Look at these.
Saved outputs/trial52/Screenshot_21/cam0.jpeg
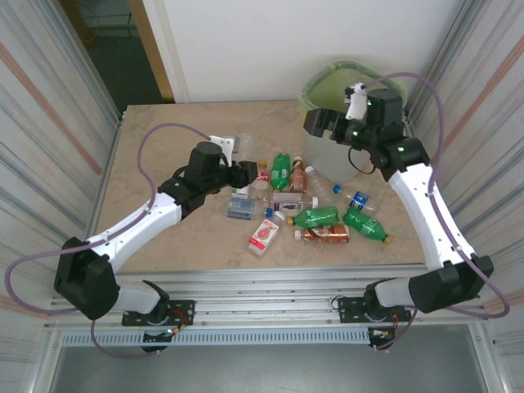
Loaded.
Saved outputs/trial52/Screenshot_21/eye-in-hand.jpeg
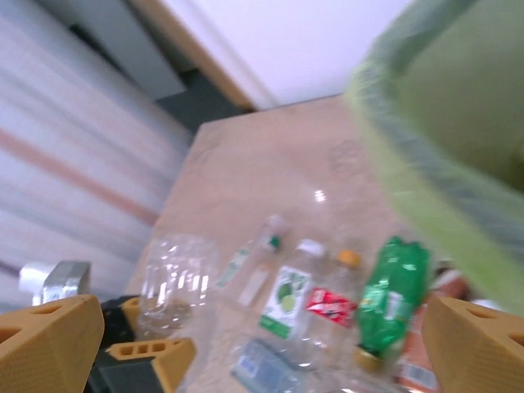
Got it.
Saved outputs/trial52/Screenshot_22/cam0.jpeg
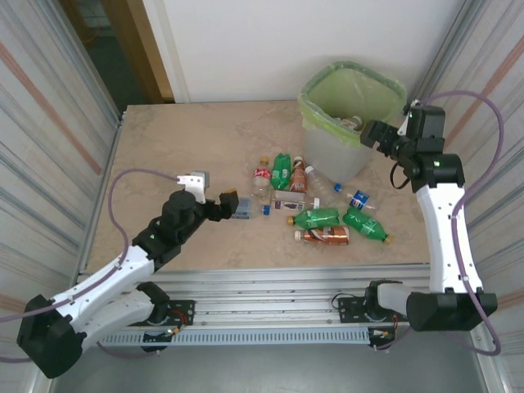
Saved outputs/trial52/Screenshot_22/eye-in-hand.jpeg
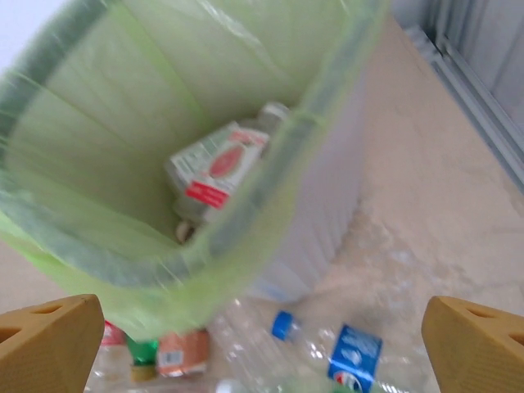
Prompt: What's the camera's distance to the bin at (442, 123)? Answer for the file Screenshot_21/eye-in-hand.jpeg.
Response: I'd estimate 230 millimetres.

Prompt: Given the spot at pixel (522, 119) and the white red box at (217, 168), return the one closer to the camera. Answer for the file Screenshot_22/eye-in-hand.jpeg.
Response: The white red box at (217, 168) is closest.

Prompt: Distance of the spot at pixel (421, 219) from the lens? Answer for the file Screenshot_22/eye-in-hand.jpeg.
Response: Close to 400 millimetres.

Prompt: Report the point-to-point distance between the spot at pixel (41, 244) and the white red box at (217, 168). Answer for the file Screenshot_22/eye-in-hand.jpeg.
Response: ~179 millimetres

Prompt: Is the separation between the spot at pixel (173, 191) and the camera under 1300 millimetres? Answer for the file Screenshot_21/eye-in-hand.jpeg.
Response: Yes.

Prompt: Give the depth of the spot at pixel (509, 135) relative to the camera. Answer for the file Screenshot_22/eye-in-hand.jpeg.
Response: The camera is 448 millimetres from the spot at pixel (509, 135).

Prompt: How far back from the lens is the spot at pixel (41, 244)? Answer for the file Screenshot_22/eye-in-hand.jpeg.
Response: About 165 millimetres from the camera.

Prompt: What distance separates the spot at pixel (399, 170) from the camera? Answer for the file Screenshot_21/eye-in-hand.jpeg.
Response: The depth is 150 millimetres.

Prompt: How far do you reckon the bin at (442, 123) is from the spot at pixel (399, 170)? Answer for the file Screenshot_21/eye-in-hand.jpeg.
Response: I get 111 millimetres.

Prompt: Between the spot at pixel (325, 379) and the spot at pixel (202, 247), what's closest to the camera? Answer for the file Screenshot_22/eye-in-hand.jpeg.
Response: The spot at pixel (202, 247) is nearer.

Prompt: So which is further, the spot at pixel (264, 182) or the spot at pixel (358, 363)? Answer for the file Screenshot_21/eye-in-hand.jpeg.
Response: The spot at pixel (264, 182) is more distant.

